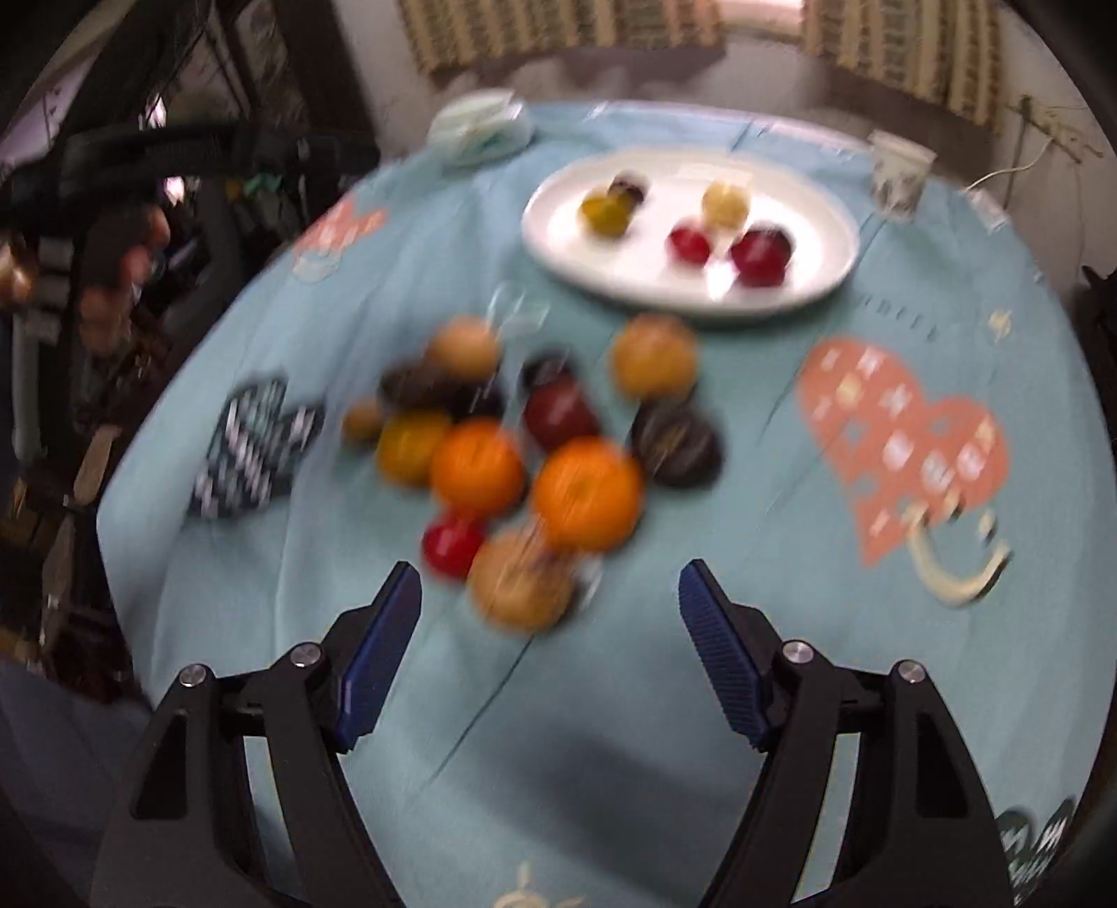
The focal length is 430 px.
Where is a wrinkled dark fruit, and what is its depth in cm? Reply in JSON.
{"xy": [676, 445], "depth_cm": 18.3}
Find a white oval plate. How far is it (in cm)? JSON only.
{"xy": [634, 269], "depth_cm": 27.3}
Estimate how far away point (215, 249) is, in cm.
138.3
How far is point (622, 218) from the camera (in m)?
0.273
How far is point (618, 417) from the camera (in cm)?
22.0
